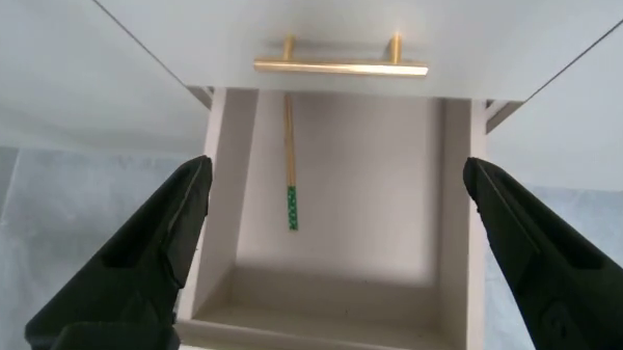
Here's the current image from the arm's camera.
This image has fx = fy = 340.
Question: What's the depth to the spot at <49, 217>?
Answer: 104.4 centimetres

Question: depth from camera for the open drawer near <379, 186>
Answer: 57.0 centimetres

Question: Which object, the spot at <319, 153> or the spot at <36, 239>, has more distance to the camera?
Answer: the spot at <36, 239>

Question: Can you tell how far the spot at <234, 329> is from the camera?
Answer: 42.3 centimetres

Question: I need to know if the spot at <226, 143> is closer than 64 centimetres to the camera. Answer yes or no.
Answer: yes

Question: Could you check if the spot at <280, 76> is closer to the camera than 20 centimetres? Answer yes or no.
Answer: no

